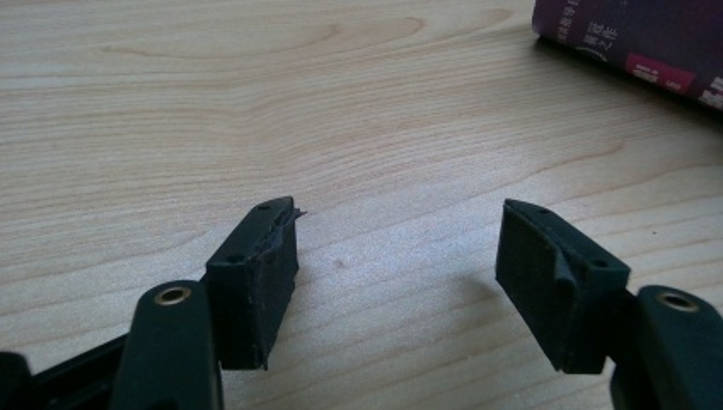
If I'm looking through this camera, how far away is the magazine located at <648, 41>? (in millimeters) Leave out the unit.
149

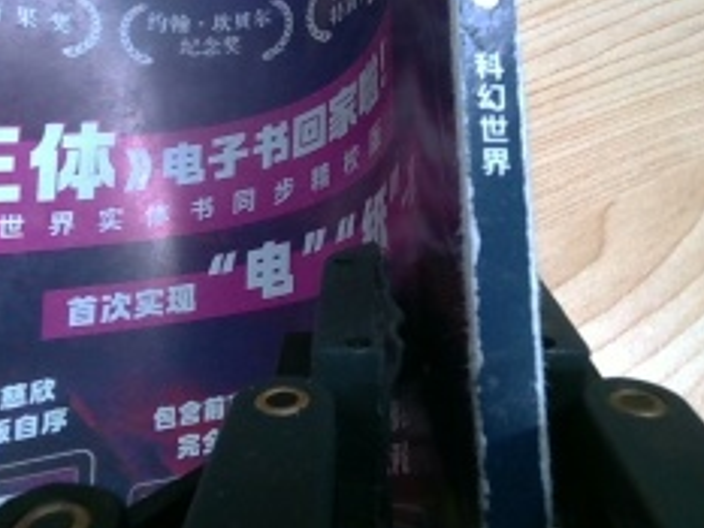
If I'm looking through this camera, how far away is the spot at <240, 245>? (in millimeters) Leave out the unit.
168

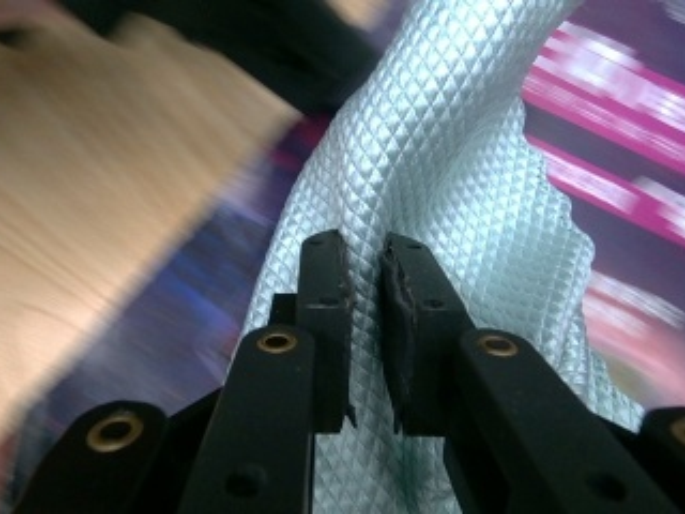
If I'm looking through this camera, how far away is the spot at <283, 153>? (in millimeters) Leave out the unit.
134

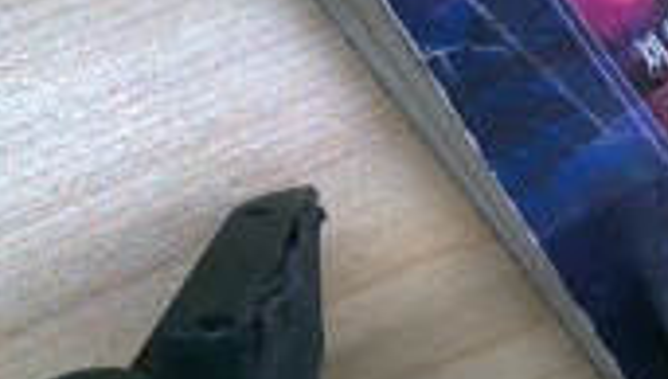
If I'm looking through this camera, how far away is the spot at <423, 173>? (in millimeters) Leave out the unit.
115

